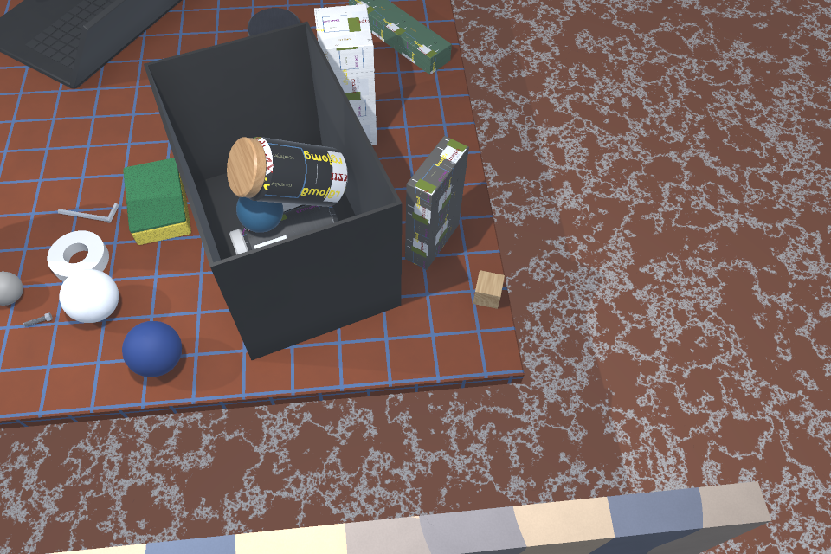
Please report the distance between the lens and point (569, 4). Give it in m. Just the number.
2.229
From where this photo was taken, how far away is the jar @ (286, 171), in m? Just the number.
0.783
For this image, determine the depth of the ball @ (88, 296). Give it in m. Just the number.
0.828
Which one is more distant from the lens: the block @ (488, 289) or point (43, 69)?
point (43, 69)
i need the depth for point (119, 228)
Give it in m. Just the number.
0.950
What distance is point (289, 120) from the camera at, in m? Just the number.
0.967
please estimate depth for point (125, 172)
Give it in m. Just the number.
0.956
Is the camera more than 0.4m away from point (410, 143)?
yep
